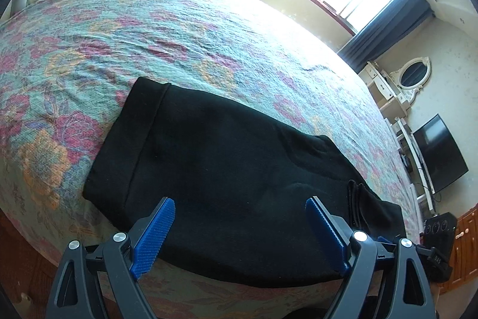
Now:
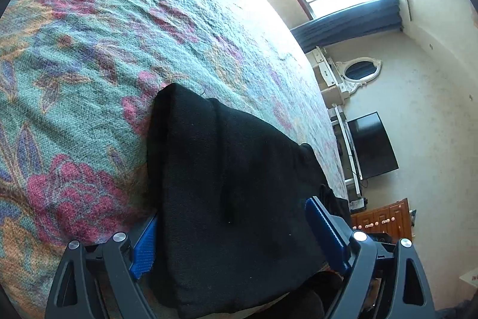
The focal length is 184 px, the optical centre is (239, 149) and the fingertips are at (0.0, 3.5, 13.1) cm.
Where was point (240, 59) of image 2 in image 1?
[235, 68]
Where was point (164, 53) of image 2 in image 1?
[152, 69]
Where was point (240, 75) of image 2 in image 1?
[230, 78]
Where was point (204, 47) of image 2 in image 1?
[192, 62]
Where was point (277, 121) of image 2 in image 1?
[279, 114]
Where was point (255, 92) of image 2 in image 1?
[249, 90]
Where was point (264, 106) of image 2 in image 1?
[258, 101]
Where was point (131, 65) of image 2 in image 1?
[126, 76]
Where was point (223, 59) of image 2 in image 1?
[213, 68]
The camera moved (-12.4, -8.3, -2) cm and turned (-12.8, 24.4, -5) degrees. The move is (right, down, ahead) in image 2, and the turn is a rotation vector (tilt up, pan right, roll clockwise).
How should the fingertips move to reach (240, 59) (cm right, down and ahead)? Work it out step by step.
Match in image 1: (235, 68)
Lens distortion: small
Corrected for the turn = (235, 68) rotated by (12.8, -24.4, 5) degrees = (155, -5)
Disparity in x = 155 - 240 = -85 px
Pixels from centre = 155 - 239 = -84 px
Depth = (focal length * move right - pixels from centre * move ahead) / disparity = (184 * (-12.4) - (-84) * (-2)) / (-85) = (-2281.6 - 168) / (-85) = -2449.6 / (-85) = 28.8 cm
Right of the camera ~ 0.2 cm
Down from the camera ~ -15.4 cm
From the fingertips = (right, down, depth) - fingertips = (0.2, -15.4, 28.8) - (0.0, 3.5, 13.1) = (0.2, -18.9, 15.7) cm
Between the fingers? no
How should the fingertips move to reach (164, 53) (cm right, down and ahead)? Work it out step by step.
Match in image 1: (152, 69)
Lens distortion: too large to triangulate
Depth ~ 15.4 cm
Right of the camera ~ -7.5 cm
Down from the camera ~ -9.5 cm
From the fingertips = (right, down, depth) - fingertips = (-7.5, -9.5, 15.4) - (0.0, 3.5, 13.1) = (-7.5, -13.0, 2.3) cm
Between the fingers? no
